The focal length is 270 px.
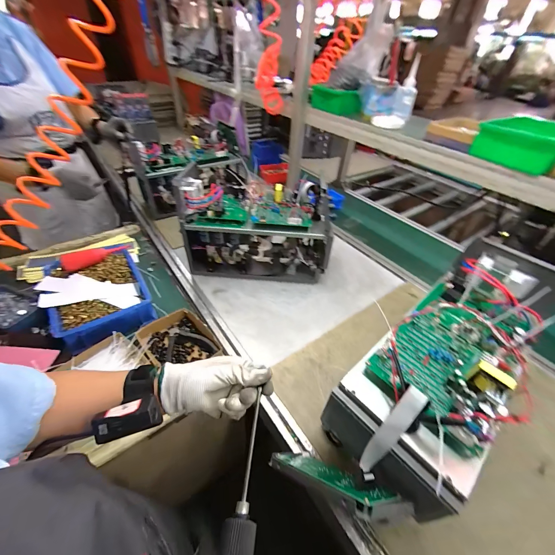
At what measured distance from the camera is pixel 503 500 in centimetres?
48.0

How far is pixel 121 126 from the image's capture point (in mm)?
938

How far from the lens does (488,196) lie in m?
1.311

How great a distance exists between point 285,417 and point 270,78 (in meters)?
1.382

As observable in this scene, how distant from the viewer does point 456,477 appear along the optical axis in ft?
1.145

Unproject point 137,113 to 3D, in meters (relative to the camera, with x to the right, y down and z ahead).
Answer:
(-0.770, -0.907, 1.477)

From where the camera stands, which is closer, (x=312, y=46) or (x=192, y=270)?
(x=192, y=270)

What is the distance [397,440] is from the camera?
372mm

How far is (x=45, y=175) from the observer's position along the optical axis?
21.94 inches

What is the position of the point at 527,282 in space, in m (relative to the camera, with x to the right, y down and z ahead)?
(0.484, 0.010, 0.519)

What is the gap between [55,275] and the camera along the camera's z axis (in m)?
0.715

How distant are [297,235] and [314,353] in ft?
1.081

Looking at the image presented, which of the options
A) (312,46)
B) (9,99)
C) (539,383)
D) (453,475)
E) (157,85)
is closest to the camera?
(453,475)

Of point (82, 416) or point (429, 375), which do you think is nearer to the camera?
point (82, 416)

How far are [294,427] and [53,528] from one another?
445mm

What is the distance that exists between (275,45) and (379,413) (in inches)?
48.85

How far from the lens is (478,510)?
1.553ft

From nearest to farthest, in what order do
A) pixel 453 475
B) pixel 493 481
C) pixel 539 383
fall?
pixel 453 475, pixel 493 481, pixel 539 383

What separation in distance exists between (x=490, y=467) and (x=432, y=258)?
0.748 m

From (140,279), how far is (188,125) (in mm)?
1635

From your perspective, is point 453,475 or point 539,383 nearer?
point 453,475

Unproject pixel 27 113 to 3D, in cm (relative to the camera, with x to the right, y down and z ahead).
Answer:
(-78.7, -51.7, 84.4)

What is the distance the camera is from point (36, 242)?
0.958m
